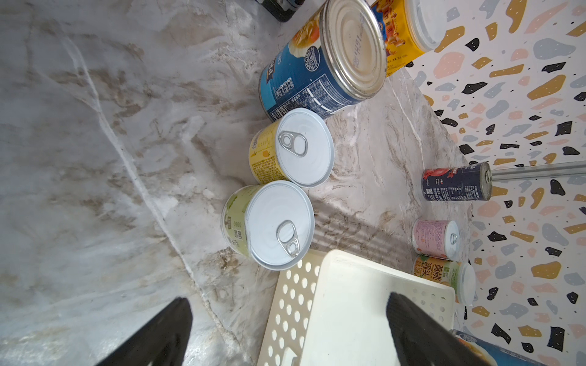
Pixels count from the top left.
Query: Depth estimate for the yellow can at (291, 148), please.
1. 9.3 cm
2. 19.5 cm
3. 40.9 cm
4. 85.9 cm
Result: 2
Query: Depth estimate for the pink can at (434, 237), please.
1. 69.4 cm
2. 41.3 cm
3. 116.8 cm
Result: 2
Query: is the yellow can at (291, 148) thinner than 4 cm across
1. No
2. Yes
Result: 1
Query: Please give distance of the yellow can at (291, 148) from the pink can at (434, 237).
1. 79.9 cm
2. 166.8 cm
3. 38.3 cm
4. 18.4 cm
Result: 3
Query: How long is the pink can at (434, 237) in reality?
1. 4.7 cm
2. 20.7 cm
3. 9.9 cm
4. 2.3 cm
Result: 3
